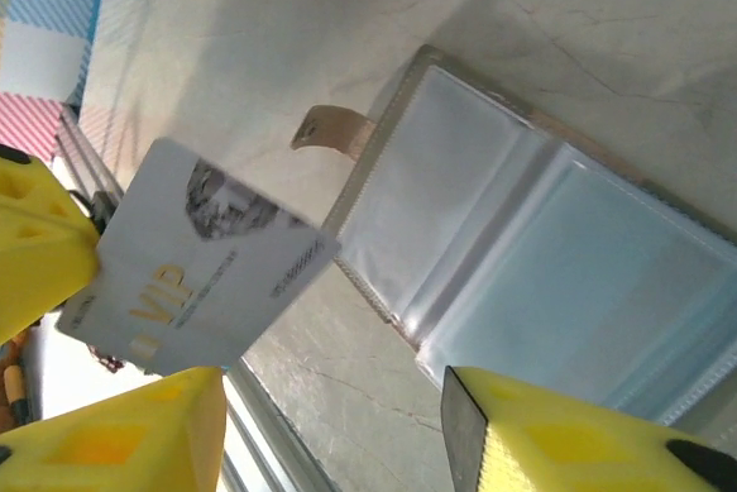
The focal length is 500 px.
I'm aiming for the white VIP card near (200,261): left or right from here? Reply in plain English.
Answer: To reach the white VIP card near (200,261), the hand has to go left.
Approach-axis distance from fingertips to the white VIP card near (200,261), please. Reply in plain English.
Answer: Along the tool axis, the white VIP card near (200,261) sits beyond the tool tip by 4.6 cm.
